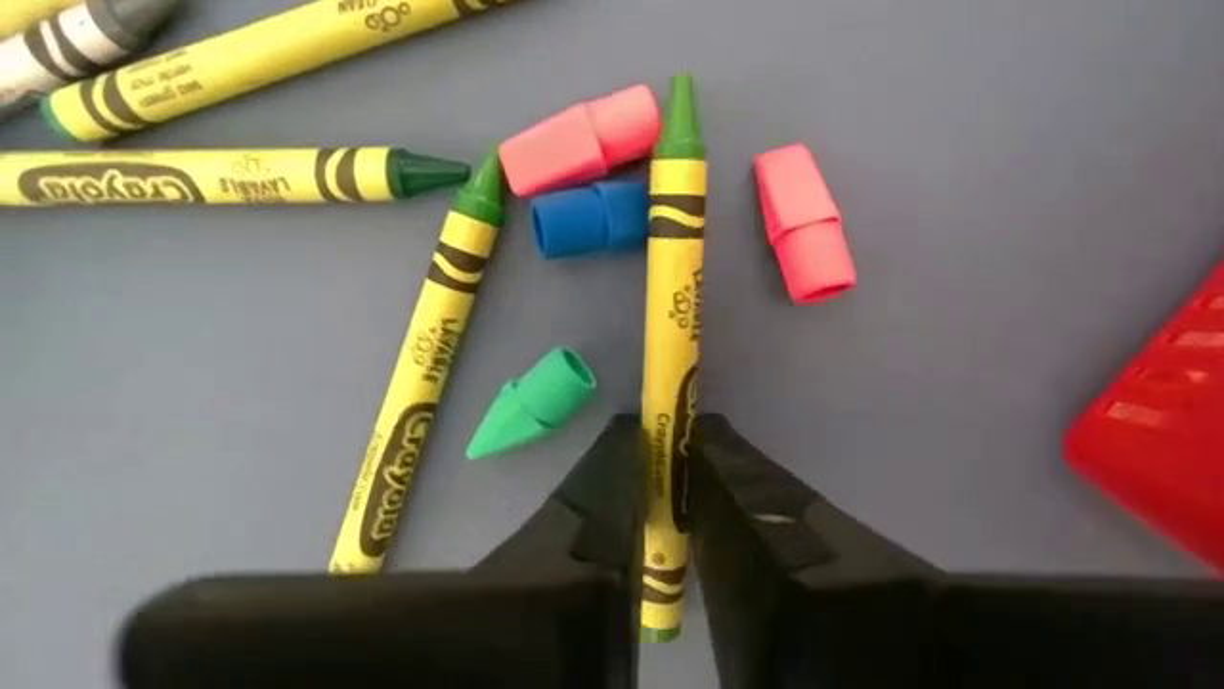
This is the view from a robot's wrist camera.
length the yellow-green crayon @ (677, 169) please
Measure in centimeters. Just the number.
8.4
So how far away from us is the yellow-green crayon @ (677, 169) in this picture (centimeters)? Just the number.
8.3
